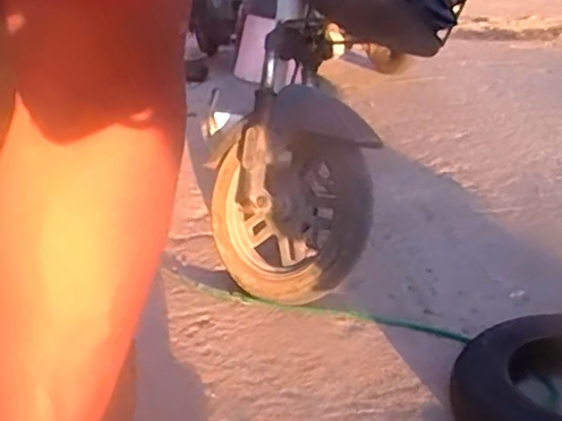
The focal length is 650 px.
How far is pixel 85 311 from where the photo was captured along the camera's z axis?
32.2 centimetres

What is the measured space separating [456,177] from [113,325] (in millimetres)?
1764

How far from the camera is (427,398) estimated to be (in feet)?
3.043

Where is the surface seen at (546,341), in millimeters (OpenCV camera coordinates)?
(394, 194, 939)

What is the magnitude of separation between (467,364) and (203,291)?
61.5 cm

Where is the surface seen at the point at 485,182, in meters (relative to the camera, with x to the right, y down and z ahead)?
(0.603, -0.081, 1.891)

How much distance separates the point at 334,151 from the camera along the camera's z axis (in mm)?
1181

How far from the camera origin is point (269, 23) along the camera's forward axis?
4.795ft

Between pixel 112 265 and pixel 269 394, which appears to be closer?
pixel 112 265

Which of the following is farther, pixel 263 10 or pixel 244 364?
pixel 263 10

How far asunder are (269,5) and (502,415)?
3.330 ft

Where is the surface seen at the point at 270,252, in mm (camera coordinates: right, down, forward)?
(-20, 85, 1287)

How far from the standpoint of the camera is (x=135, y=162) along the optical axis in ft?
1.029

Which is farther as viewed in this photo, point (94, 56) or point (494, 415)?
point (494, 415)

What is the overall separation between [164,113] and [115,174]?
38 mm

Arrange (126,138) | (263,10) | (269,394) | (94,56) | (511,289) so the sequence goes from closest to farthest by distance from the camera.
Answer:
1. (94,56)
2. (126,138)
3. (269,394)
4. (511,289)
5. (263,10)

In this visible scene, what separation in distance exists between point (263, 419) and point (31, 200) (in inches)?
26.44

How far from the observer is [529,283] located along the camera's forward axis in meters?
1.234

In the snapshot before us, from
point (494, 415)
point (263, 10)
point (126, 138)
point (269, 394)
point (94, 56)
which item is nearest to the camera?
point (94, 56)

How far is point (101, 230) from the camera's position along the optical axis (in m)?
0.320

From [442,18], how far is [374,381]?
2.101ft

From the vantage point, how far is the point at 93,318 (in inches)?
12.67

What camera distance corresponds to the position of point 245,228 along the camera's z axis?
1.307 meters
